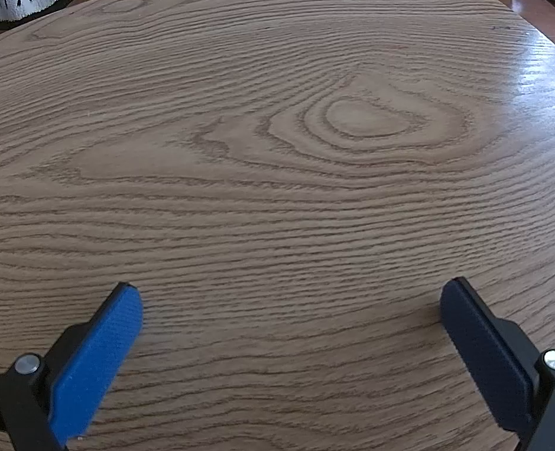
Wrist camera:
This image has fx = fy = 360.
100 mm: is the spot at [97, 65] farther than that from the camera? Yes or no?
Yes.

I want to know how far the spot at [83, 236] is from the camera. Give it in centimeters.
13.1

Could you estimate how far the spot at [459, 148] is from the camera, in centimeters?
14.6

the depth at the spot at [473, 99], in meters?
0.161

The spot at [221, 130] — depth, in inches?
6.1

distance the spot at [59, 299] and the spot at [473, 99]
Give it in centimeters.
21.2

